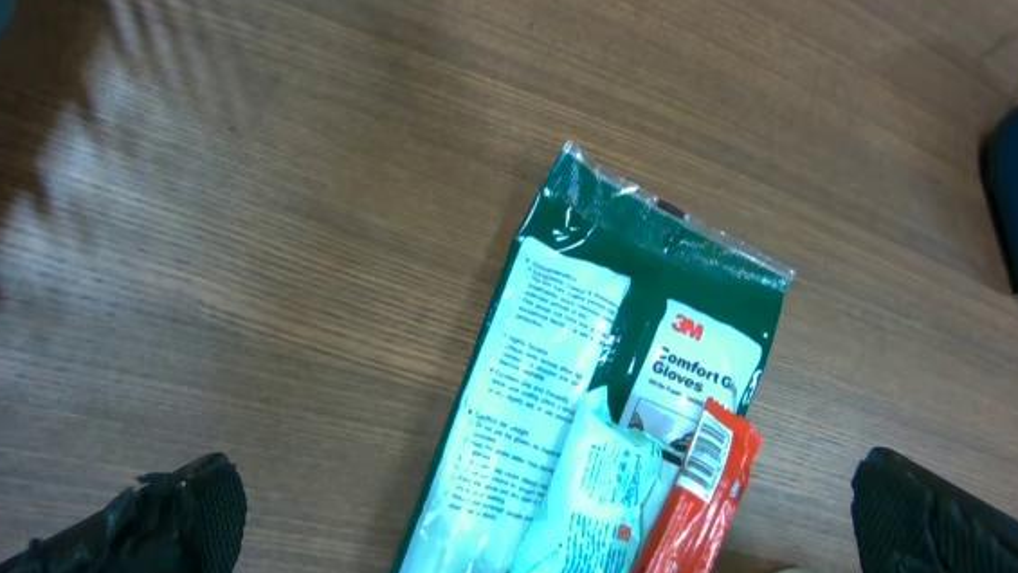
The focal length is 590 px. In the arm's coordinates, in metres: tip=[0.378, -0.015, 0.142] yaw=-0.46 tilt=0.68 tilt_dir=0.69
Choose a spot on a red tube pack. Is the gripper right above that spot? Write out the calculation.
Red tube pack: pixel (685, 539)
Spot straight below the gripper: (427, 415)
Error right in the picture ≈ 0.091 m
Error up in the picture ≈ -0.043 m
Picture right, in the arm's axes = (cos(yaw), sin(yaw)) = (cos(-0.46), sin(-0.46)) = (0.896, -0.444)
Picture up, in the arm's axes = (-sin(yaw), cos(yaw)) = (0.444, 0.896)
Move = error right × picture right + error up × picture up = 0.091 × (0.896, -0.444) + (-0.043) × (0.444, 0.896) = (0.062, -0.079) m
Goal = tip + move = (0.378, -0.015) + (0.062, -0.079) = (0.440, -0.094) m
Distance to move = √(0.062² + (-0.079)²) = 0.100 m
Lined up (within 0.02 m)? 0.100 ≥ 0.02, so no
